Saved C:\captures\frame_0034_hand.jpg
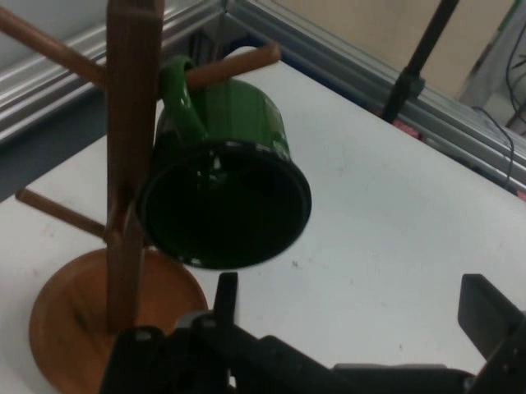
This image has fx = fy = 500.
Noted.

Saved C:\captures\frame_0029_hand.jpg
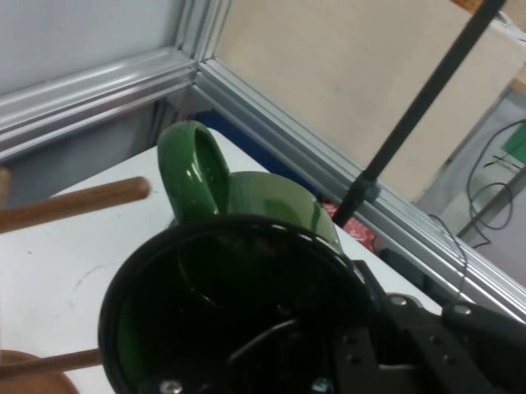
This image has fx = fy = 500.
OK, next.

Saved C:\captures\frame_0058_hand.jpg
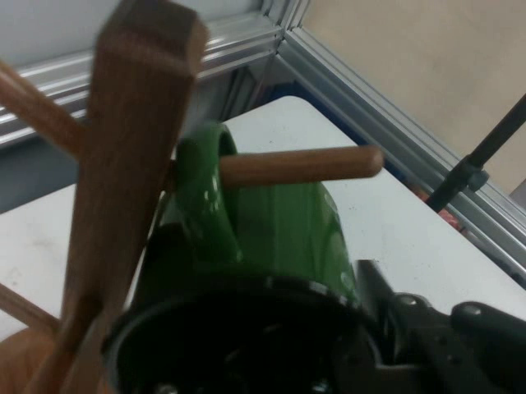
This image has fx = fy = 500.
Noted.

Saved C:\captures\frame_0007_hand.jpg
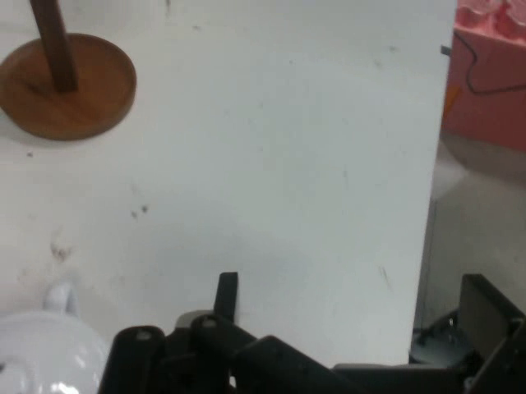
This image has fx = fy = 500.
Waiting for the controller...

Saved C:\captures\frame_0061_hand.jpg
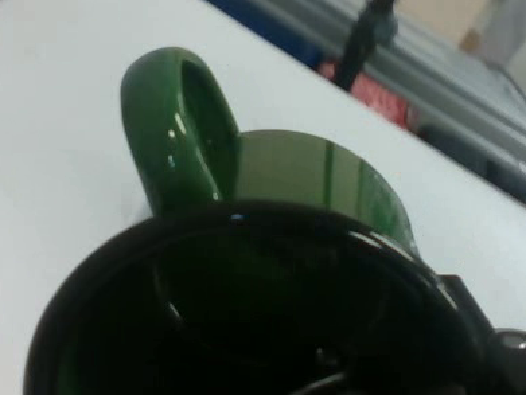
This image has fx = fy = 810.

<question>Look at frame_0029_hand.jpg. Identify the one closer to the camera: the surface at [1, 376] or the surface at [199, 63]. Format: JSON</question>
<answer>{"answer": "surface at [1, 376]"}</answer>
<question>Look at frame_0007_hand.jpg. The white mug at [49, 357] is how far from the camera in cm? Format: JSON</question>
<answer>{"answer_cm": 35.3}</answer>
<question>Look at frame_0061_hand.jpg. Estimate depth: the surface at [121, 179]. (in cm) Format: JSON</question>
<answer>{"answer_cm": 58.5}</answer>
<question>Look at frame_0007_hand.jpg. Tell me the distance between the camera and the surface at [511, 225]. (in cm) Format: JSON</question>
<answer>{"answer_cm": 119.2}</answer>
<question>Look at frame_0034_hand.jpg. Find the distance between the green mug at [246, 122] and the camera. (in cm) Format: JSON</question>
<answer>{"answer_cm": 25.6}</answer>
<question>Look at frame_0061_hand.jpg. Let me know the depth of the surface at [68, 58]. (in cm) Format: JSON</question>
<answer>{"answer_cm": 64.8}</answer>
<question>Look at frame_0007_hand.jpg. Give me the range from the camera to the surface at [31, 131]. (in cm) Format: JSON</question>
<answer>{"answer_cm": 52.0}</answer>
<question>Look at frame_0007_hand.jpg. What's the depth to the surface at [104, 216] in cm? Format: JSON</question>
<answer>{"answer_cm": 48.1}</answer>
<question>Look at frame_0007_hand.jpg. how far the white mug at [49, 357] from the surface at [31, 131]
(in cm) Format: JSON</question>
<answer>{"answer_cm": 26.3}</answer>
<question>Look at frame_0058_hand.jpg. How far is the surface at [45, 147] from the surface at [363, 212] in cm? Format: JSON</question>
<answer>{"answer_cm": 48.5}</answer>
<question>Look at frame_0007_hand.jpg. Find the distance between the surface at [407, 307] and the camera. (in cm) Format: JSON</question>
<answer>{"answer_cm": 46.3}</answer>
